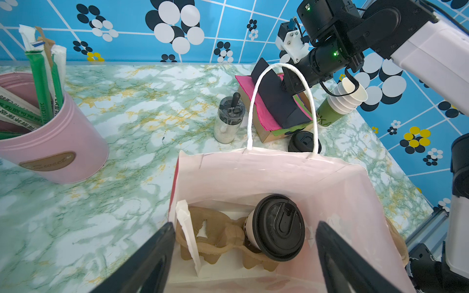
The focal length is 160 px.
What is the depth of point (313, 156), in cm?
17.5
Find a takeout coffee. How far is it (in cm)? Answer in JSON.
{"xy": [278, 228], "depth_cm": 24.7}
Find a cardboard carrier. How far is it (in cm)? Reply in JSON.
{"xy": [215, 235], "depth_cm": 31.7}
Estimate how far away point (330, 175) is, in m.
0.211
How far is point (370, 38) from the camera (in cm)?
23.6
